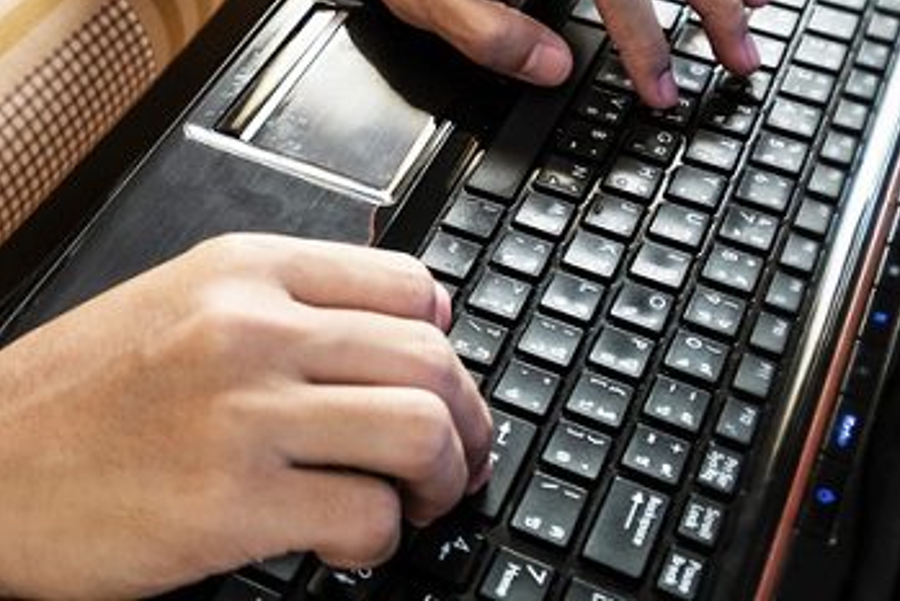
Question: I'd like the distance from the camera to the keyboard key at [504, 460]. A rough figure will do.
Answer: 74 cm

Question: In this picture, how far from the camera is the spacebar at [532, 122]? A rough figure will do.
Answer: 85 cm

Question: What's the spatial distance between the keyboard key at [504, 460] and the spacebar at [532, 122]? A rough figure will do.
Answer: 15 cm

